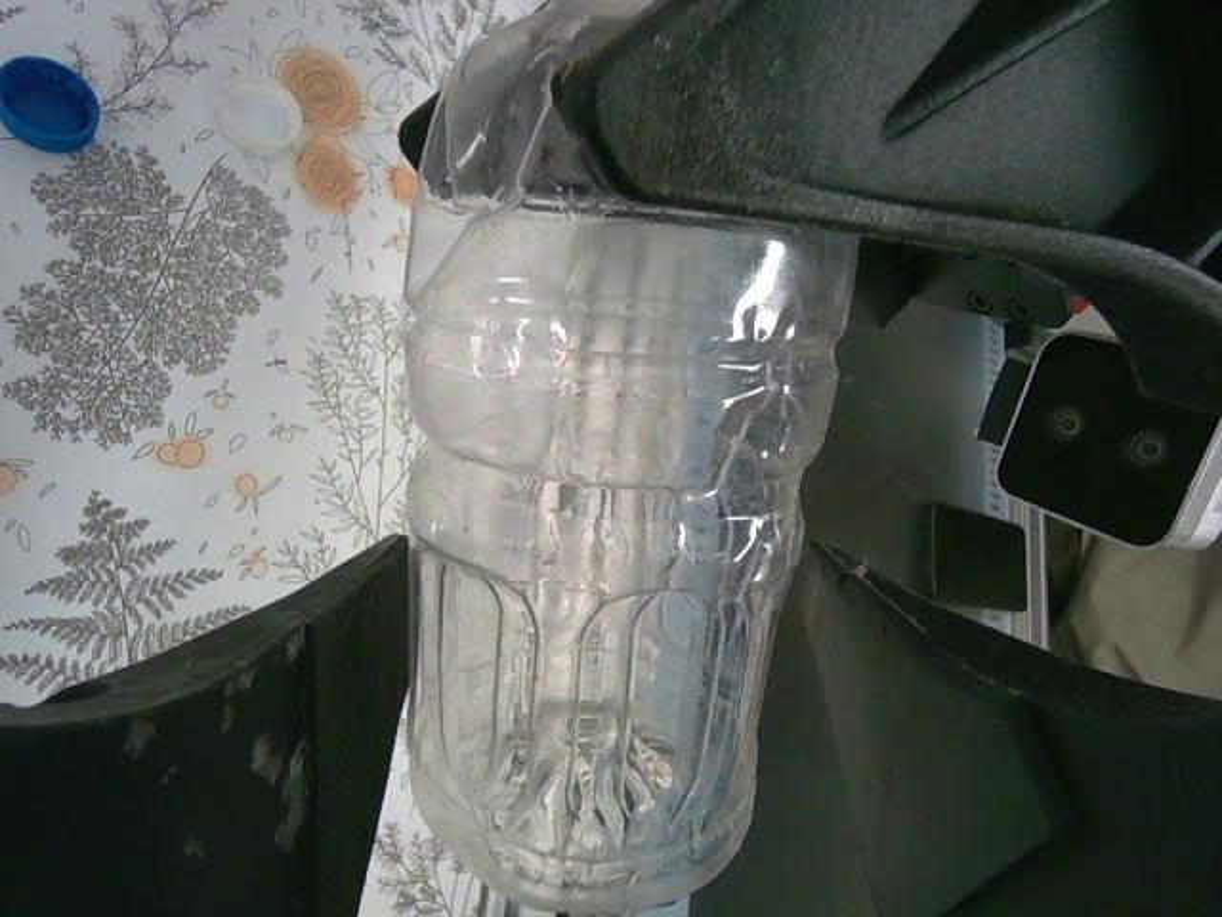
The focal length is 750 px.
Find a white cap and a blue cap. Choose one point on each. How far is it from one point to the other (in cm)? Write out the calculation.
White cap: pixel (254, 115), depth: about 32.6 cm
Blue cap: pixel (42, 104), depth: about 27.6 cm
Difference across the image: about 5.8 cm
Depth difference = 32.6 - 27.6 = 5.0 cm
Straight-line distance = sqrt(difference across the image^2 + depth difference^2) = sqrt(5.8^2 + 5.0^2) = 7.7 cm
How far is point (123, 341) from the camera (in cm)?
28.5
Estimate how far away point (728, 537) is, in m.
0.107
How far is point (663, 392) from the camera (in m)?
0.097
